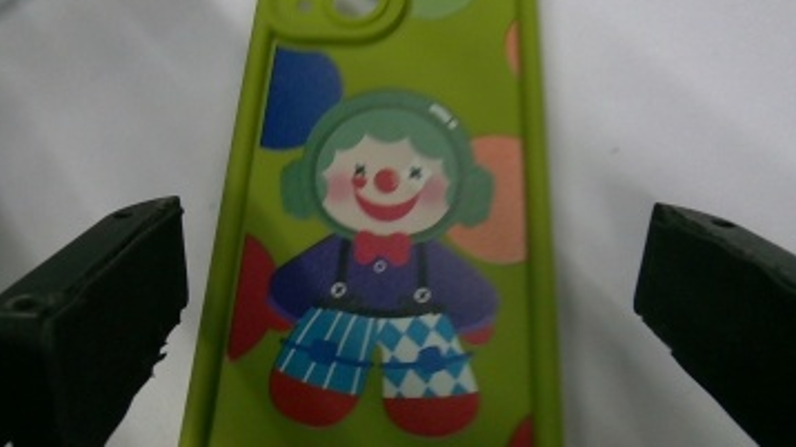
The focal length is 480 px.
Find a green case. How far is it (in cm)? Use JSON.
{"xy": [376, 336], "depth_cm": 10.1}
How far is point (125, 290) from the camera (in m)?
0.069
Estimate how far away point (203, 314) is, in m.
0.106
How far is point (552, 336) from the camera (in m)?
0.097
